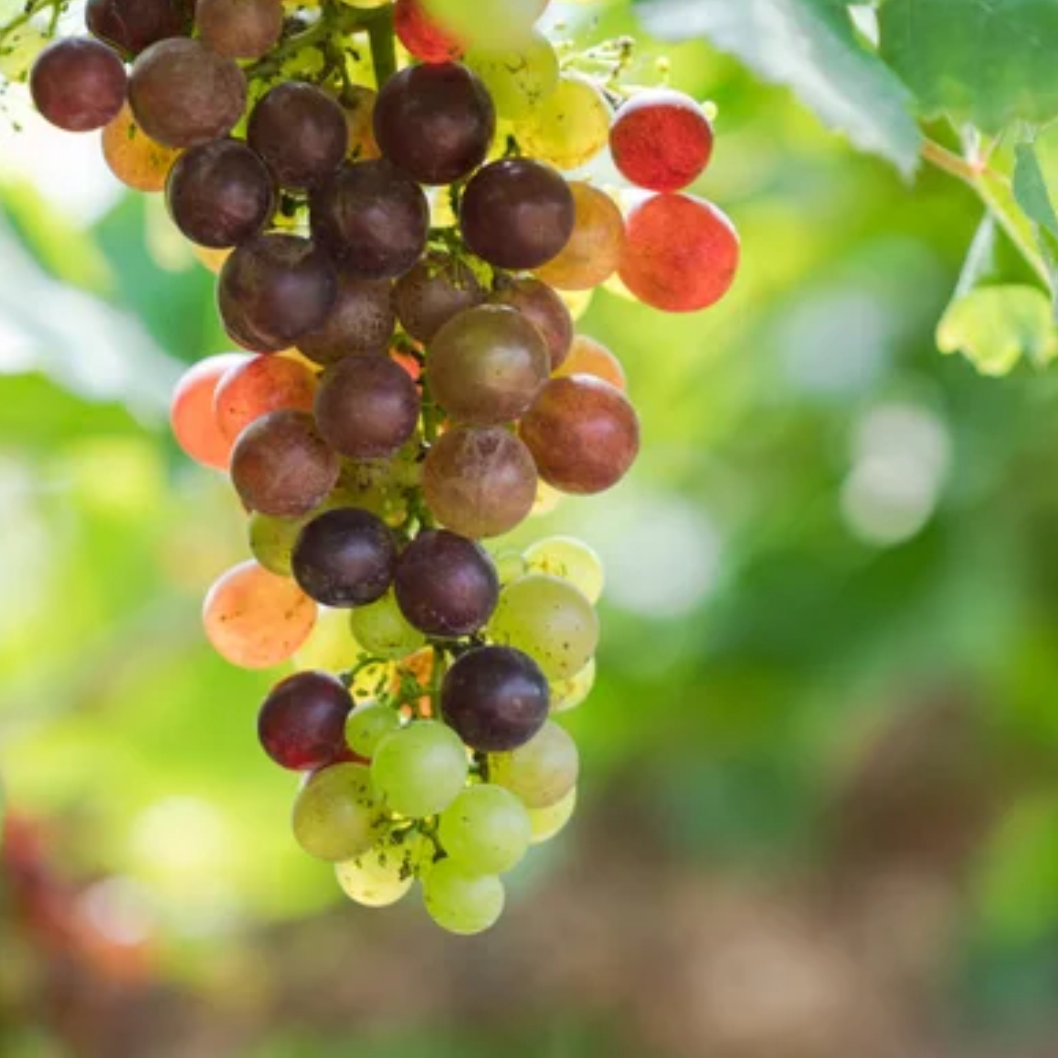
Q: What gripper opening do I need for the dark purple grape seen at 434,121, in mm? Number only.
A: 17
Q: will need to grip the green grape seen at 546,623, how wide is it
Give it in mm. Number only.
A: 17
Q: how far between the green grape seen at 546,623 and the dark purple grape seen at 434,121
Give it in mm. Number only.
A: 79
